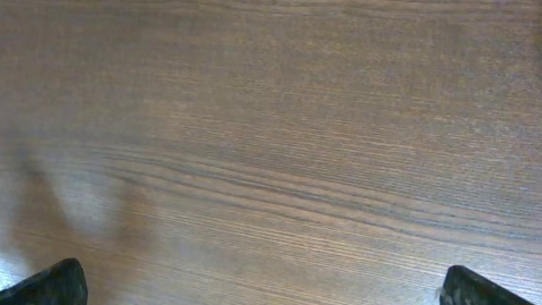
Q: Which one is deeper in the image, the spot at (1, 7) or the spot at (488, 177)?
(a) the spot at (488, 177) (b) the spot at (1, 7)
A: b
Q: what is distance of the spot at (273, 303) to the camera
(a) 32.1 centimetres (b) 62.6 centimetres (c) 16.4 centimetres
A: a
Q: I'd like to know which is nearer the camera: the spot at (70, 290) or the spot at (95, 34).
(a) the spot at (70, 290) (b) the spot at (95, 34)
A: a
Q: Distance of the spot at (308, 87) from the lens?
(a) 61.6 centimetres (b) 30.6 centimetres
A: b
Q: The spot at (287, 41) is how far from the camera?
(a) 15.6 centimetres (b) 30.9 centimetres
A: b
